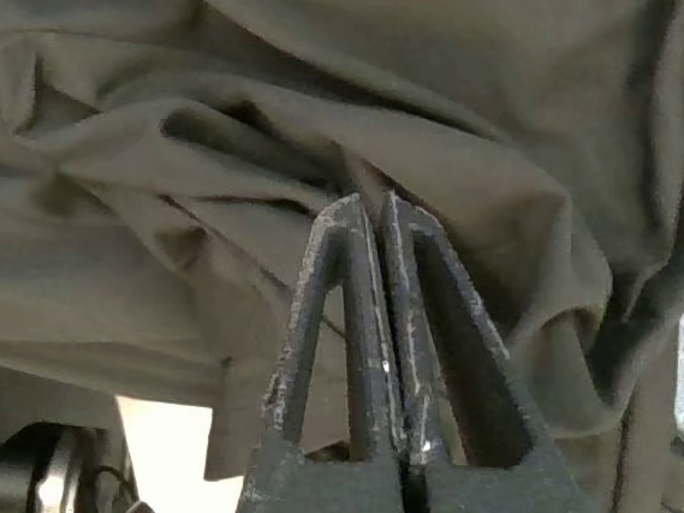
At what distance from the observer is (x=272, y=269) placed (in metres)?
0.17

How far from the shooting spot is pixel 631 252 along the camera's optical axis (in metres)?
0.20

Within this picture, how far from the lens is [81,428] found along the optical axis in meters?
0.69

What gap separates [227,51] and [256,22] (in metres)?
0.01

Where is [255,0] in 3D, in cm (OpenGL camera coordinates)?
(-2.0, 5.8, -17.2)

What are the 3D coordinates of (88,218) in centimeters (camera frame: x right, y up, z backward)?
(-6.6, 1.0, -19.7)

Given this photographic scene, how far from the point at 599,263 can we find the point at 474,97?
0.05 metres

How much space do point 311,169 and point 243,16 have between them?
0.124 ft

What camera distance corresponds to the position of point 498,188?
172mm

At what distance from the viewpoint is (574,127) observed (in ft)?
0.63

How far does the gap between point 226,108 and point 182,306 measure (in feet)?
0.17

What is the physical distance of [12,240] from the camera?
196mm

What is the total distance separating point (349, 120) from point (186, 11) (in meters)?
0.05

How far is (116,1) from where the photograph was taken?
0.586 ft

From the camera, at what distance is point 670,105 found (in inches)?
7.26

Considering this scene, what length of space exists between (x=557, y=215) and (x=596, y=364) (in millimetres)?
48

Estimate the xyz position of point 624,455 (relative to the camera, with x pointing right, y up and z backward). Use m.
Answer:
(0.081, -0.058, -0.229)

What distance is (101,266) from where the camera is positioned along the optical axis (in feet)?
0.64
